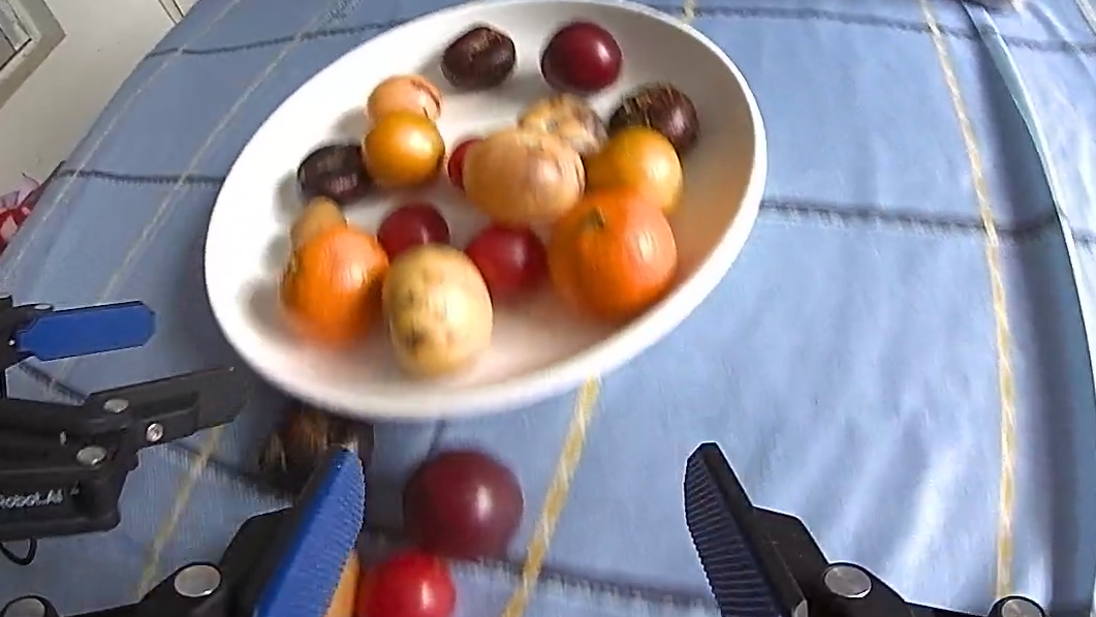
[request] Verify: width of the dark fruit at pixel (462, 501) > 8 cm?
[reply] no
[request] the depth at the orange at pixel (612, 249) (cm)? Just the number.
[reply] 20.5
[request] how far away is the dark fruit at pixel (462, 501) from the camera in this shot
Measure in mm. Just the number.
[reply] 182
